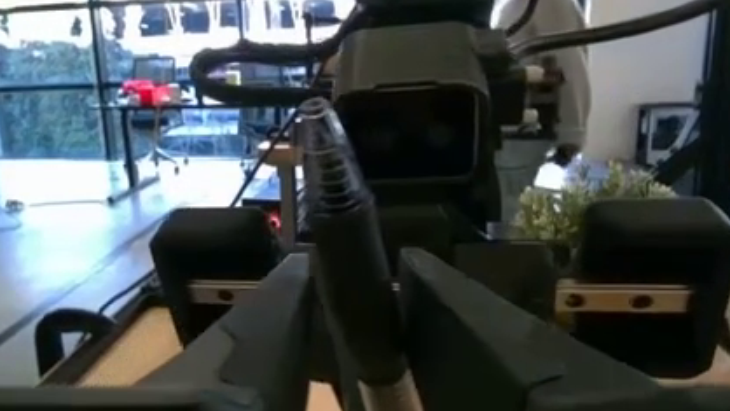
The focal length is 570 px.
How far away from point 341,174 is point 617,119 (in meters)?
4.57

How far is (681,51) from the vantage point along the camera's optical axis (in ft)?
13.36

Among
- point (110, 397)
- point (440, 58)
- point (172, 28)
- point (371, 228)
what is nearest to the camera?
point (110, 397)

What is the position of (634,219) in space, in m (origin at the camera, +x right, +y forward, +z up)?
(0.083, 0.186, -0.004)

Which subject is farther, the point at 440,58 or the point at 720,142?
the point at 720,142

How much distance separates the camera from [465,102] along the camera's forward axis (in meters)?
0.18

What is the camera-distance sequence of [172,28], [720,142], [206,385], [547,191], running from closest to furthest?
[206,385] → [547,191] → [720,142] → [172,28]

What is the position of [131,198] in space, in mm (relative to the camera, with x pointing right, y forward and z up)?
(-1997, 4652, 58)

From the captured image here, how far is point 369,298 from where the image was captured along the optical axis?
95mm

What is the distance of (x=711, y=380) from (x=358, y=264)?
0.69 m

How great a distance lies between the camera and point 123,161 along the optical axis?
4797 millimetres

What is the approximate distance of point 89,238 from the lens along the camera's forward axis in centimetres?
369.2

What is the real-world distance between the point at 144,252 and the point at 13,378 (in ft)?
4.68

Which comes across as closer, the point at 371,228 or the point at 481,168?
the point at 371,228

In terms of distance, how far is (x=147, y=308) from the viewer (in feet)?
2.60

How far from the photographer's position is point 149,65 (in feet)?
15.26

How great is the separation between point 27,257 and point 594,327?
3.84 meters

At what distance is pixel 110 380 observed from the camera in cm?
62.1

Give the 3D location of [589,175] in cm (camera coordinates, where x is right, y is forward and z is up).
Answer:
(23.4, 62.3, 3.2)

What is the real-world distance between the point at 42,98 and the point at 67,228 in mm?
1496

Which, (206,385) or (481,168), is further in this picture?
(481,168)

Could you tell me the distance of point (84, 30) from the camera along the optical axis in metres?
4.53

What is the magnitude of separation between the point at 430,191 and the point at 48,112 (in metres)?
5.34
